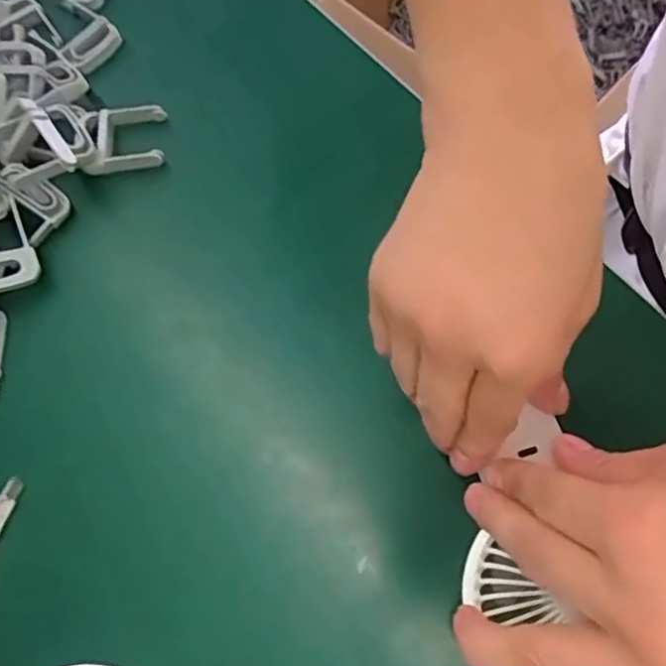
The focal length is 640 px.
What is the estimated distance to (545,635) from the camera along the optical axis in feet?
0.674

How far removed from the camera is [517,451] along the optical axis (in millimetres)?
261

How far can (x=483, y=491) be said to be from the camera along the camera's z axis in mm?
253

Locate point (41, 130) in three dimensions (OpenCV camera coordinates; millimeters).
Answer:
(-155, -109, 363)

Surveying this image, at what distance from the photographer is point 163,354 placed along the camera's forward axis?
1.377 ft

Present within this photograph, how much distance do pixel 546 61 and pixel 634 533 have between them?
0.532 feet

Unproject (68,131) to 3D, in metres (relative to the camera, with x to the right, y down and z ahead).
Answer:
(-0.151, -0.117, 0.390)

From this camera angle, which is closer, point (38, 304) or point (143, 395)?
point (38, 304)

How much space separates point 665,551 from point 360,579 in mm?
326

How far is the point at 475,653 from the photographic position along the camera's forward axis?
0.216 metres

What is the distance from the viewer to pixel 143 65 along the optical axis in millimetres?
430

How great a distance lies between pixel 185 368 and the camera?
43.0cm

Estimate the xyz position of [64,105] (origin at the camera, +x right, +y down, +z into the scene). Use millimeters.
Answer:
(-148, -126, 374)

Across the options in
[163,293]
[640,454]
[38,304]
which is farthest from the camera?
[163,293]

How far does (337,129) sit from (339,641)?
0.345 meters

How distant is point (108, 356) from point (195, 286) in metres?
0.067

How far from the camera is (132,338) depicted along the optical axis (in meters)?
0.407

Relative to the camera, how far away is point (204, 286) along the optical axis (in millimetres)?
423

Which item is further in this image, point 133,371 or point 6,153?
point 133,371

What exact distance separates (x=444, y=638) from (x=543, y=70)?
37.4 centimetres

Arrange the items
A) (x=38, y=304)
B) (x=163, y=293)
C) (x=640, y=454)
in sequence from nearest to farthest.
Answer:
(x=640, y=454)
(x=38, y=304)
(x=163, y=293)

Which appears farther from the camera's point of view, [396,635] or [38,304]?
[396,635]

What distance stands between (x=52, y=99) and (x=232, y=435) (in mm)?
233
